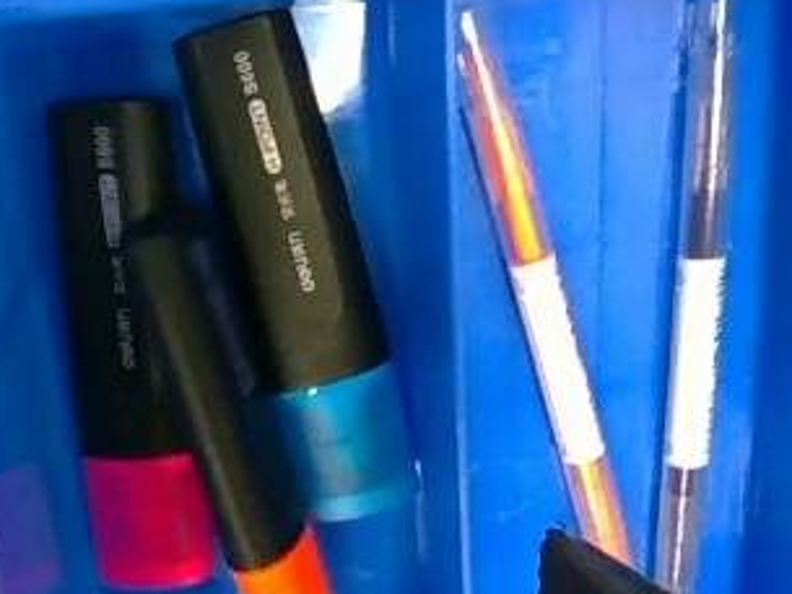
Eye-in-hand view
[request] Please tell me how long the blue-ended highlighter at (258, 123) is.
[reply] 4.1 in
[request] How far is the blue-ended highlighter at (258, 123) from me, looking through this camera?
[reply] 7.7 in
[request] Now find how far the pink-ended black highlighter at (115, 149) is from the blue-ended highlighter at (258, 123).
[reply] 1.1 in
